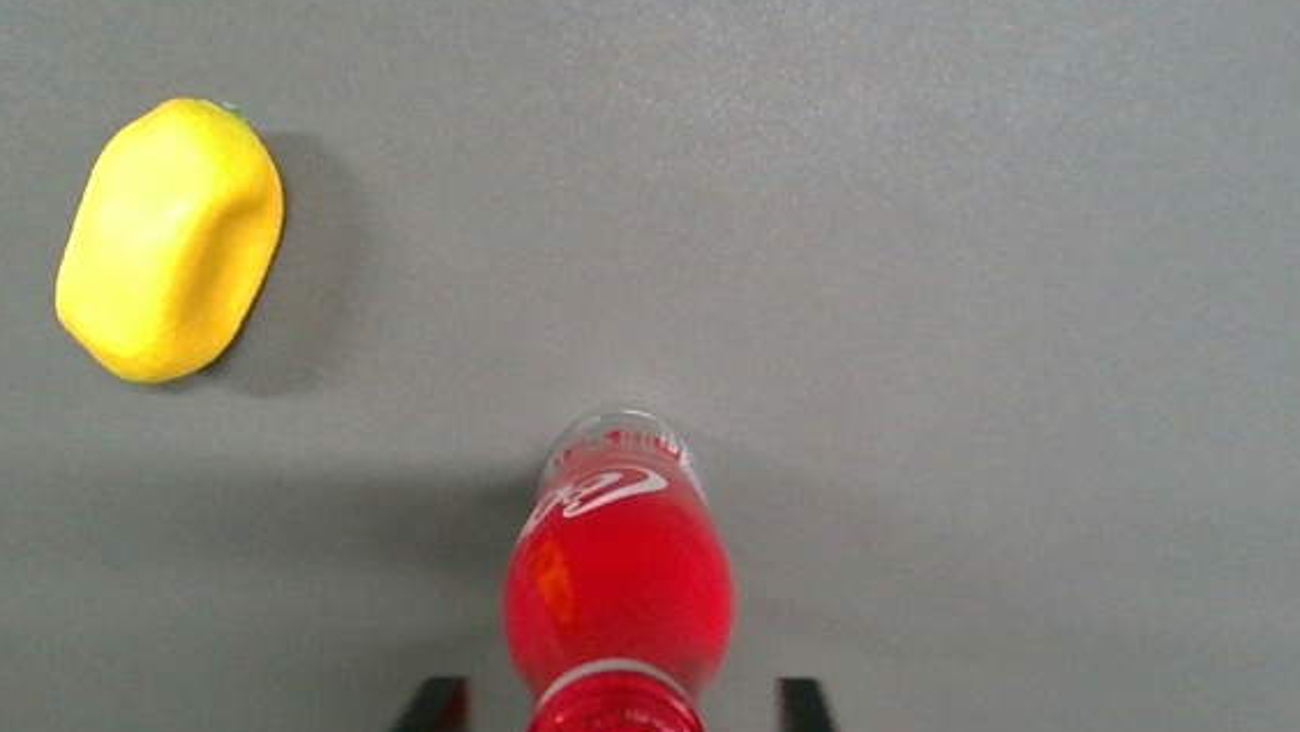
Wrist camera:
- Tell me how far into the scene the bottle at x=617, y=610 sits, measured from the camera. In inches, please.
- About 6.1 inches
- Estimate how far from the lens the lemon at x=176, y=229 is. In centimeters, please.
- About 23.3 centimeters
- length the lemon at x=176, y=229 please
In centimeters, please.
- About 7.9 centimeters
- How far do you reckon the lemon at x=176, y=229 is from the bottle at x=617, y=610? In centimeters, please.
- About 16.6 centimeters
